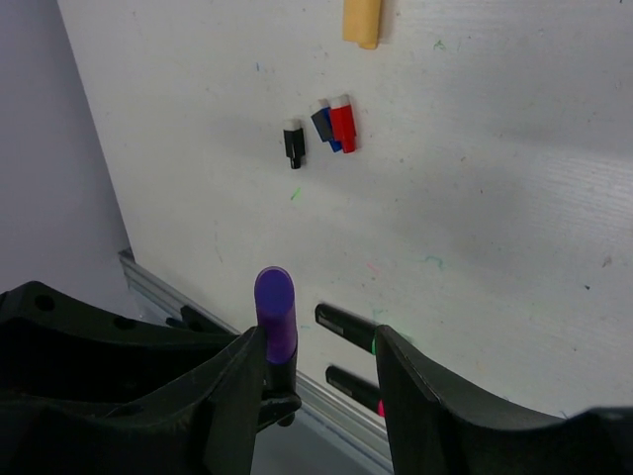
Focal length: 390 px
Input: Camera distance of the spot at (611, 332)?
Options: 403 mm | 233 mm
Output: 233 mm
Input: How much greater is the camera distance to the spot at (298, 229) than to the spot at (293, 132)?
Options: 32 mm | 61 mm
Output: 61 mm
Input: How far off is the spot at (255, 180) from whoever took this picture?
Options: 3156 mm | 385 mm | 776 mm | 1565 mm
Output: 385 mm
Input: Between the spot at (611, 332) and the spot at (0, 369), what's the distance?
Options: 167 mm | 89 mm | 48 mm | 311 mm
Output: 311 mm
Input: Identify whichever of the spot at (0, 369) and the spot at (151, 101) lies farther from the camera.
Options: the spot at (0, 369) | the spot at (151, 101)
Output: the spot at (151, 101)
Input: How far from the camera would you say the spot at (581, 16) is?
Options: 460 mm | 181 mm | 289 mm
Output: 181 mm
Input: How far apart, point to point, are the spot at (151, 101) and the spot at (581, 16)?
Options: 838 mm | 206 mm | 416 mm
Output: 416 mm
